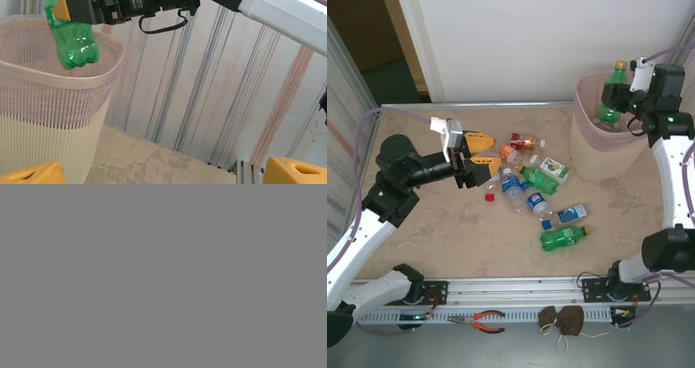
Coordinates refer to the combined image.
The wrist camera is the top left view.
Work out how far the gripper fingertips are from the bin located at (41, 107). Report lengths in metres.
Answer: Distance is 0.377 m.
